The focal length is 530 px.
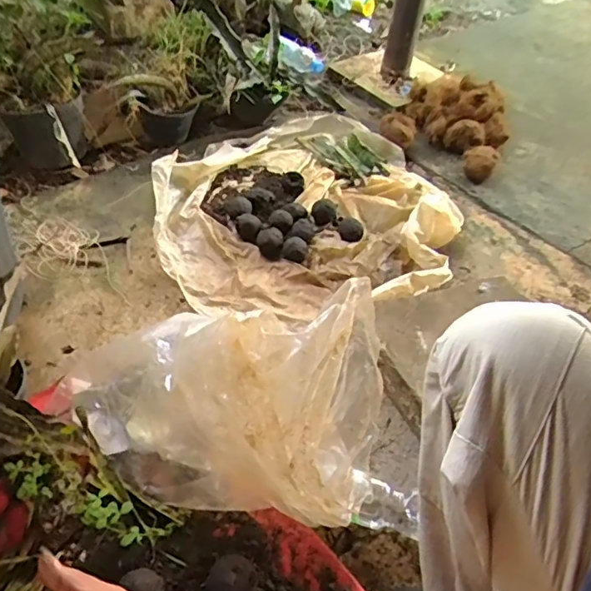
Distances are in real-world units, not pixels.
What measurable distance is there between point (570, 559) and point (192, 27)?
1275mm

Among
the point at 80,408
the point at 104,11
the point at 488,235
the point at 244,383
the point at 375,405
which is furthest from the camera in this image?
the point at 104,11

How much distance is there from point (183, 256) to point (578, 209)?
35.73 inches

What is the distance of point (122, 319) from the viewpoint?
2.999 ft

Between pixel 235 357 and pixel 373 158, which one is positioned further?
pixel 373 158

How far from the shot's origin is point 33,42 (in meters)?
1.19

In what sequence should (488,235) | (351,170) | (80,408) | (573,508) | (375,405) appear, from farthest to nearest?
1. (351,170)
2. (488,235)
3. (80,408)
4. (375,405)
5. (573,508)

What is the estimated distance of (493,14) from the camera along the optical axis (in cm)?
206.8

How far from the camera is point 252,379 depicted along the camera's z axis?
538mm

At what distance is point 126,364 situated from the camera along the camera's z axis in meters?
0.72

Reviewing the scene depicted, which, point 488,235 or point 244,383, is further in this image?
point 488,235

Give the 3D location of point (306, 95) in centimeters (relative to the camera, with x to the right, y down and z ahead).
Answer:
(3.0, -53.2, 141.5)

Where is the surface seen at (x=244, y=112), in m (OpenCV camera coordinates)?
(-0.130, -0.464, 1.349)

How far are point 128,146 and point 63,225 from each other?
0.31 meters

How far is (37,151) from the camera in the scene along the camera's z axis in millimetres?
1212

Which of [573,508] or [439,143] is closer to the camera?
[573,508]

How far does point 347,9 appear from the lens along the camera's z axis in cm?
202.5

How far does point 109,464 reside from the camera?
708mm

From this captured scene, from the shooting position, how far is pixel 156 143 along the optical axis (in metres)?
1.27

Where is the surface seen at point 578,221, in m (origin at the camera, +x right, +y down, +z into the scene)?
(0.637, -0.166, 1.197)

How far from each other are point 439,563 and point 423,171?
3.474ft

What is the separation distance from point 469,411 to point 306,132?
1133 millimetres

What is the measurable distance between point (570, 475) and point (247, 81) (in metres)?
1.18
